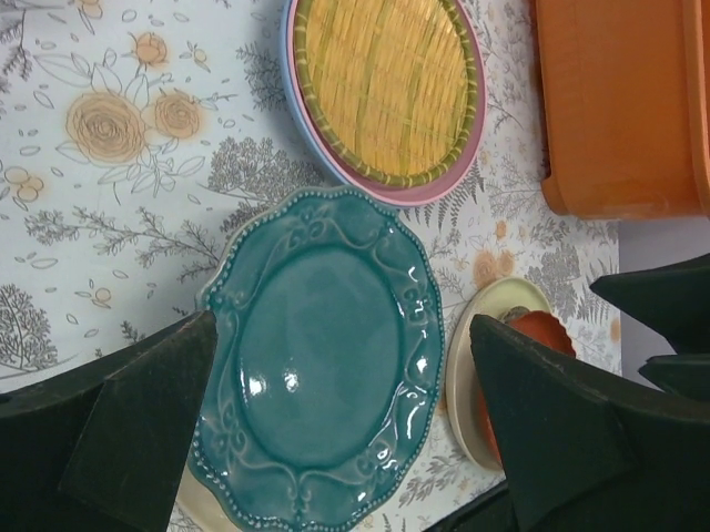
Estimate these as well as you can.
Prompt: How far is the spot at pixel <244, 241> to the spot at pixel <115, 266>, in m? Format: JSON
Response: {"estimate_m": 0.085}

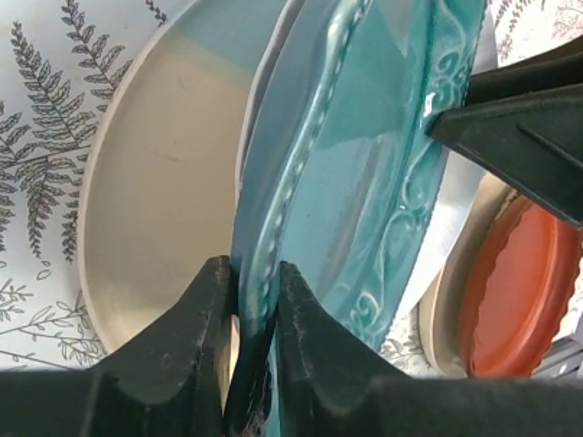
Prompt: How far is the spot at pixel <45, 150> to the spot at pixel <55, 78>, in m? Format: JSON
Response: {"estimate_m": 0.024}

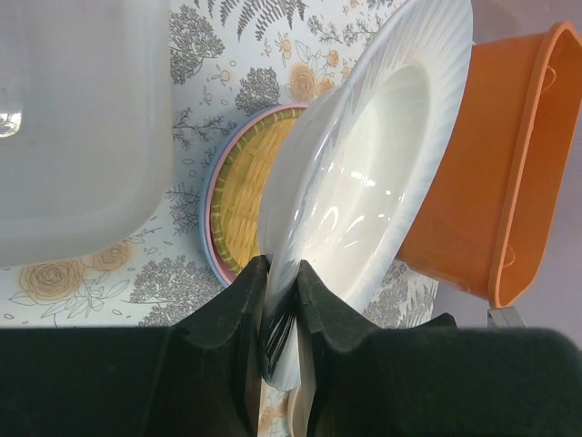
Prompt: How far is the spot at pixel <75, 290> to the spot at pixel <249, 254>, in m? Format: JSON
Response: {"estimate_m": 0.148}

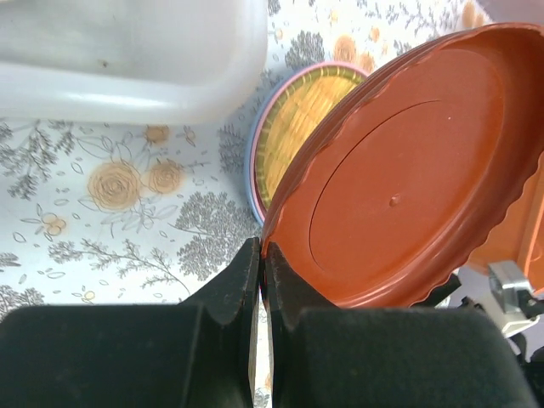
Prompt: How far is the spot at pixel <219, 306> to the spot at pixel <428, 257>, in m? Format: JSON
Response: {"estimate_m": 0.187}

